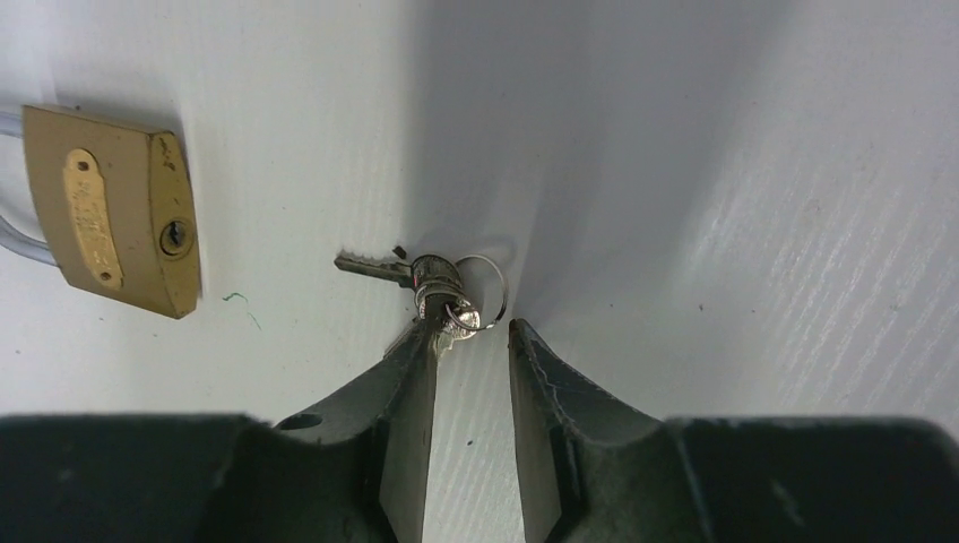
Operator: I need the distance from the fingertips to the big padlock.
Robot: Around 12.5 centimeters
